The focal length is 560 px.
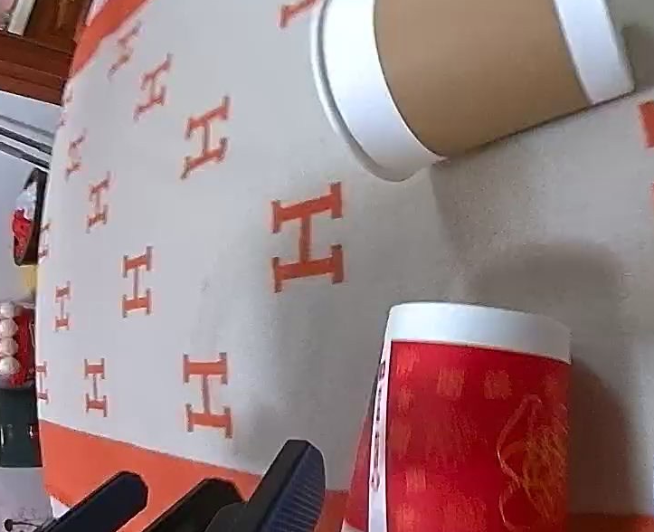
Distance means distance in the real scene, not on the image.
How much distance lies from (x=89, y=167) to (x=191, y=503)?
1.366 ft

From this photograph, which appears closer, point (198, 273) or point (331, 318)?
point (331, 318)

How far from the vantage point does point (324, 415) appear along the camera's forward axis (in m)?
0.237

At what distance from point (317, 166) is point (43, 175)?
143.0 centimetres

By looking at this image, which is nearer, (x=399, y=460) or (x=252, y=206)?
(x=399, y=460)

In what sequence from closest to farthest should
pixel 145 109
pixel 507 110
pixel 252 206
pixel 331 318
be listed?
pixel 507 110 → pixel 331 318 → pixel 252 206 → pixel 145 109

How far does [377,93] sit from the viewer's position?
0.160m

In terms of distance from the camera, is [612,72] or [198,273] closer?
[612,72]

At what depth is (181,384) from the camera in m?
0.324

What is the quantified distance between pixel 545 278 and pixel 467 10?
0.297 ft

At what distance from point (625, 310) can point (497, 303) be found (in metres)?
0.046

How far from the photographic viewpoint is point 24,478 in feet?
4.707

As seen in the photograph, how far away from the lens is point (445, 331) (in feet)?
0.445

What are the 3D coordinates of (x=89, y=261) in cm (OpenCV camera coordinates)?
(-21.3, -0.8, 46.0)

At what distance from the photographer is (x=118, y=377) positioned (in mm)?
392

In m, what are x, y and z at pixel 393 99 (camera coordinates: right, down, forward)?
(0.018, -0.049, 0.159)

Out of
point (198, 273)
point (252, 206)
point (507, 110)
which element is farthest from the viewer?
point (198, 273)

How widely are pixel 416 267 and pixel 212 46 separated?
242mm

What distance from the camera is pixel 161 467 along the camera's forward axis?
0.338m

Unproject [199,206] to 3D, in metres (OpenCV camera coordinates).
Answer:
(-0.079, -0.036, 0.331)

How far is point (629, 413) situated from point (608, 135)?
92 mm

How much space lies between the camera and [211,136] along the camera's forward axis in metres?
0.335

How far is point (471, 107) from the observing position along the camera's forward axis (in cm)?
15.5
